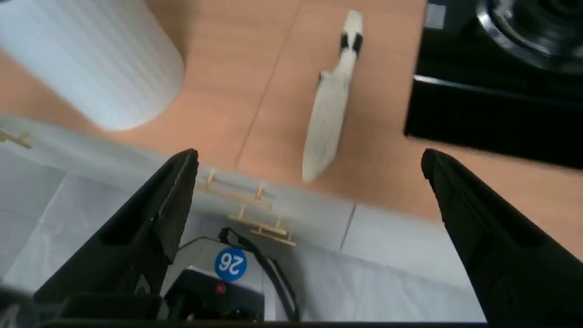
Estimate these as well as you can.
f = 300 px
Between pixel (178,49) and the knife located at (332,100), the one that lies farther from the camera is pixel (178,49).
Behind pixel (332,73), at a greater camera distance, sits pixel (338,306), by 61.6 cm.
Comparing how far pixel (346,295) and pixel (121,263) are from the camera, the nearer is pixel (121,263).
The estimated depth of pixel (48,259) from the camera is 124.7 cm.
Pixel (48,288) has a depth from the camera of 6.2 cm.
